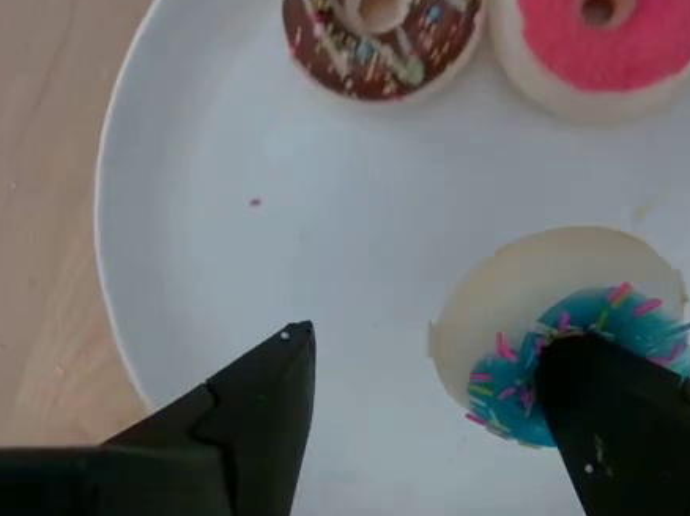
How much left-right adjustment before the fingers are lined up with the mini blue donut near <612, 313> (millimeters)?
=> right by 33 mm
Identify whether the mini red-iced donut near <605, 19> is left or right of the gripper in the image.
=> right
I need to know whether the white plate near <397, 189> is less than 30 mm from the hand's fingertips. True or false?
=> false
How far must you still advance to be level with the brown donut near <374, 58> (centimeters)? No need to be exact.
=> 3 cm
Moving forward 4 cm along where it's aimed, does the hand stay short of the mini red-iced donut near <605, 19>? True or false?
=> false
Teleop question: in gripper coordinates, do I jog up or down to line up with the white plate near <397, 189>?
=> up
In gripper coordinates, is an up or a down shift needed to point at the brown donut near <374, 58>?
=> up
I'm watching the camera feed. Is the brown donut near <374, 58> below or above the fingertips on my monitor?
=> above
